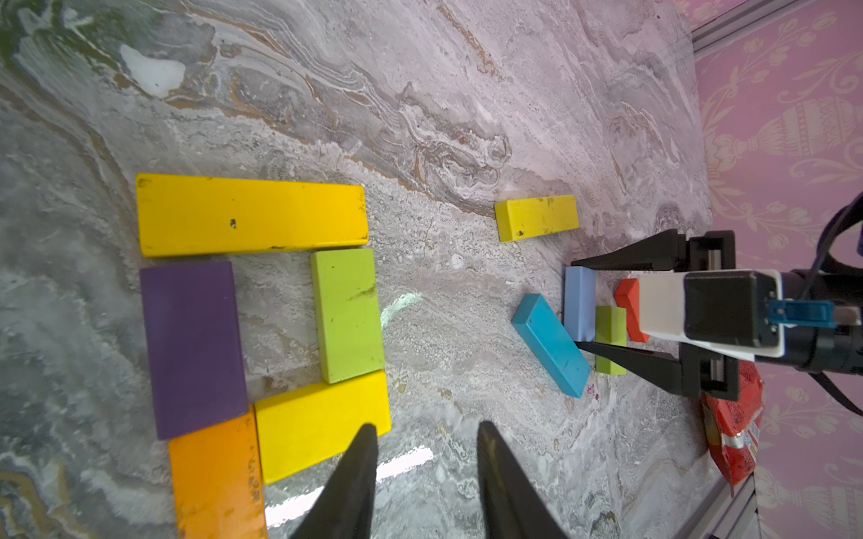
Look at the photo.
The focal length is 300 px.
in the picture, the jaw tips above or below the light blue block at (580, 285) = below
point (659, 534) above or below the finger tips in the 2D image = below
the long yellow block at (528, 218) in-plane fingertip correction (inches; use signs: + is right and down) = (3.1, -0.5)
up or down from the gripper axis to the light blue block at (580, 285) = down
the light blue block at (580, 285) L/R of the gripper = right
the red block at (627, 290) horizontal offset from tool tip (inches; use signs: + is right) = 8.2
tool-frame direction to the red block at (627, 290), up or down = down
